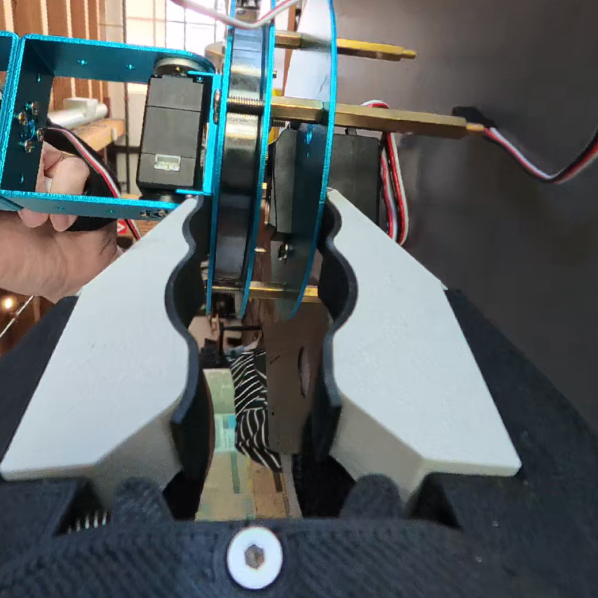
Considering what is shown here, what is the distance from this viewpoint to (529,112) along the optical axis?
12.6 cm

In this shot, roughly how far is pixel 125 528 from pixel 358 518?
0.03 meters

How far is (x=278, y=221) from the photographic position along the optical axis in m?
0.15

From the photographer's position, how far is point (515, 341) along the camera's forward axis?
0.454ft

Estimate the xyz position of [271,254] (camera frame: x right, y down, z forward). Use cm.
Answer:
(-1.1, -1.8, 16.8)

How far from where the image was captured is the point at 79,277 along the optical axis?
285 millimetres

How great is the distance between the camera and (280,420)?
49.3cm

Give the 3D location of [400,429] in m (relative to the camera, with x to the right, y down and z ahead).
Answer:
(0.014, 0.018, 0.072)

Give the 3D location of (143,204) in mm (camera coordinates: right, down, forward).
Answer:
(-50, -31, 141)

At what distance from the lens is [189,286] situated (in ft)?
0.34

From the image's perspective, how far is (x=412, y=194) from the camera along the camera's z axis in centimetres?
19.5

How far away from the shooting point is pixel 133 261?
0.10 meters

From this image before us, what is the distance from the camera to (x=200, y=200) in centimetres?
12.1
